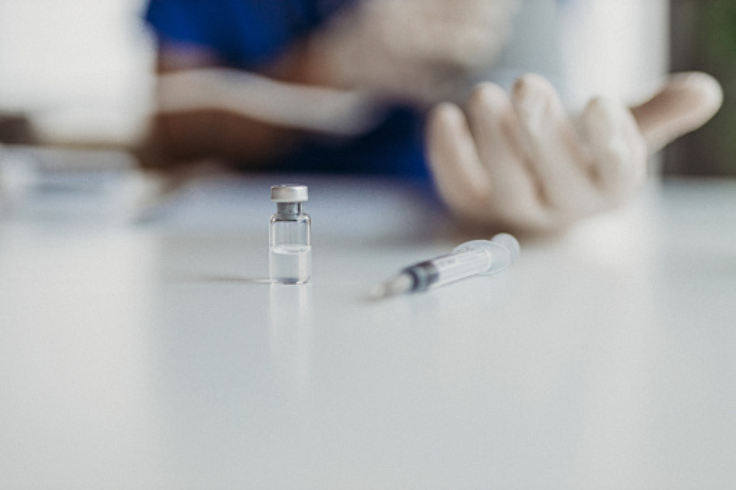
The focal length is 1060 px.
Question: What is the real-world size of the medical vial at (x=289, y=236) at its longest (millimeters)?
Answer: 38 mm.

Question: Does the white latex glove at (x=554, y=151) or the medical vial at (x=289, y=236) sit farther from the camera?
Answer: The white latex glove.

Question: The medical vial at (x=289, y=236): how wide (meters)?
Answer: 0.016 m.

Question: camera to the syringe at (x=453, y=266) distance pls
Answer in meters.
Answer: 0.393 m.

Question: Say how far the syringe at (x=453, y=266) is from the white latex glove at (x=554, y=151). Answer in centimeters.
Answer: 10.8 cm.

